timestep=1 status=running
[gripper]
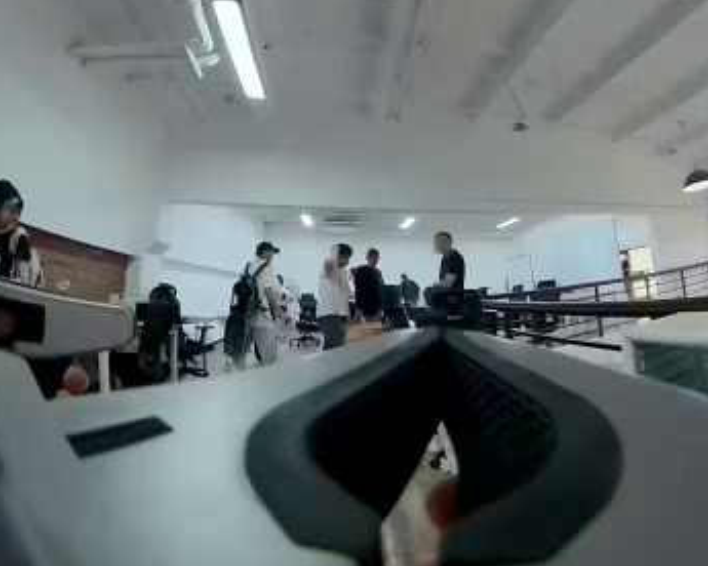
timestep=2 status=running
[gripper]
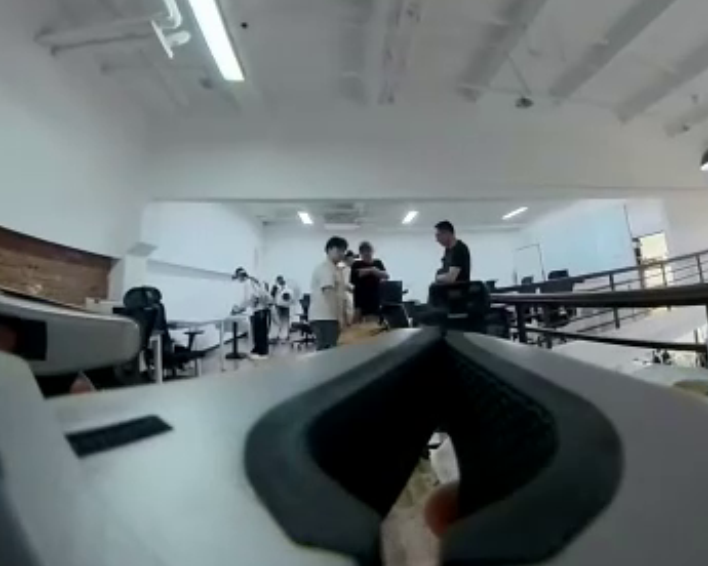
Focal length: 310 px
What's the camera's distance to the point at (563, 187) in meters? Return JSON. {"value_m": 3.43}
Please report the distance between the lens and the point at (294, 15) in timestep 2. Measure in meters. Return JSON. {"value_m": 2.10}
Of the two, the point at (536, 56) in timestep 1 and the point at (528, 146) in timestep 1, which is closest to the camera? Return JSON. {"value": "point at (536, 56) in timestep 1"}
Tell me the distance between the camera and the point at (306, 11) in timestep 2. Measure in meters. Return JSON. {"value_m": 2.05}
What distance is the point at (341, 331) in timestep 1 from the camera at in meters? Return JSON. {"value_m": 3.43}
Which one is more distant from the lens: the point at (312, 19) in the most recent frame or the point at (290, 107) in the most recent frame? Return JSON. {"value": "point at (290, 107) in the most recent frame"}
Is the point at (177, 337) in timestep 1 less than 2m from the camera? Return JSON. {"value": false}
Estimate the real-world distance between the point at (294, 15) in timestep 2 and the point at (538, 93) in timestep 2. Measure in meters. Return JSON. {"value_m": 3.38}
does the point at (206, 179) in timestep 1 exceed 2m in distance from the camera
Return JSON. {"value": true}
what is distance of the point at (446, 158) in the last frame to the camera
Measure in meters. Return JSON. {"value_m": 3.47}
